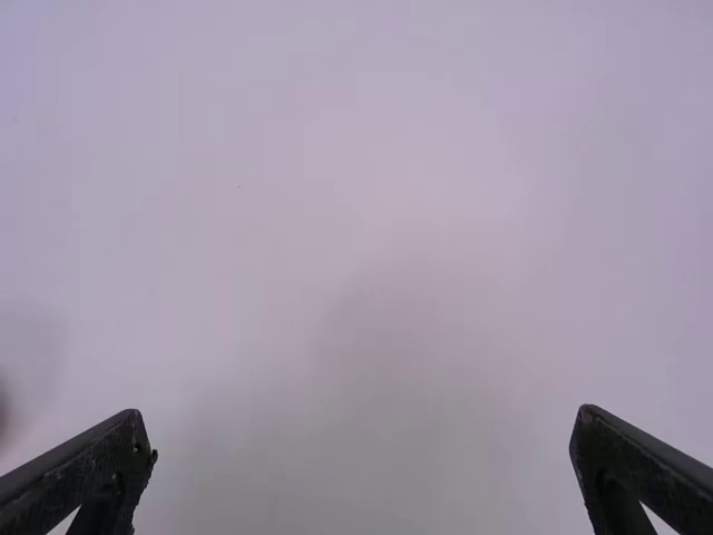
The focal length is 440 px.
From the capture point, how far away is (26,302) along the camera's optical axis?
0.155 meters

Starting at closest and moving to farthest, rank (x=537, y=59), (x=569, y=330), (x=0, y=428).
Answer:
(x=0, y=428), (x=569, y=330), (x=537, y=59)

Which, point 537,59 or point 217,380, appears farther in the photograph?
point 537,59

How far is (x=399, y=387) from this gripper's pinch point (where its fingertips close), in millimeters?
77

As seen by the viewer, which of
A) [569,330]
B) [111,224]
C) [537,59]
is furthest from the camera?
[537,59]

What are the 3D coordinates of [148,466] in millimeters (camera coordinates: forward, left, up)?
(97, 47, -43)

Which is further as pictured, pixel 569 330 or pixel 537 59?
pixel 537 59

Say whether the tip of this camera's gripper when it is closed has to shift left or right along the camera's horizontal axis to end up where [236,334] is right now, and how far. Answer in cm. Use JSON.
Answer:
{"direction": "left", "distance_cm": 4.6}

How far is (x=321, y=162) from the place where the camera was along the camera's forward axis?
0.191 m

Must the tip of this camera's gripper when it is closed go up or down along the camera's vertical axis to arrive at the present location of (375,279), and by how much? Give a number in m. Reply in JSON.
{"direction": "up", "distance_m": 0.032}

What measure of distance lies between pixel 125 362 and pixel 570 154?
0.220 metres

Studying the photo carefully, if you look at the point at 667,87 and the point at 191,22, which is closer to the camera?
the point at 191,22

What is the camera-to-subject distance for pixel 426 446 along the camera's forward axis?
16.5 cm

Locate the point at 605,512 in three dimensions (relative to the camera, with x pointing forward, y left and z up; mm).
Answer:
(82, -47, -46)

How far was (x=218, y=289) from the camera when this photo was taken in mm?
168

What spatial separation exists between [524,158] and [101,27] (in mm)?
202

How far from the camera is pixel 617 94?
9.24 inches

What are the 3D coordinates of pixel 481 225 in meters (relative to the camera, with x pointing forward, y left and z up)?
(0.196, -0.056, 0.021)

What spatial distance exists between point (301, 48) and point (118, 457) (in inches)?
7.42

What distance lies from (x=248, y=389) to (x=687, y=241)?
0.219 metres

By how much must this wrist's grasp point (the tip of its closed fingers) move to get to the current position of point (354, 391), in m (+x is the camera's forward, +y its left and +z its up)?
(0.071, 0.002, -0.010)

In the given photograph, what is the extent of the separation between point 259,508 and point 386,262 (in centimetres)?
10.3

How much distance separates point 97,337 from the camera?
0.512ft

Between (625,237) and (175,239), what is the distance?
0.204 m

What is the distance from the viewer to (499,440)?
0.560ft

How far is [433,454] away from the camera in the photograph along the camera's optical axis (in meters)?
0.165

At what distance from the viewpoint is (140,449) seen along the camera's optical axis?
93mm
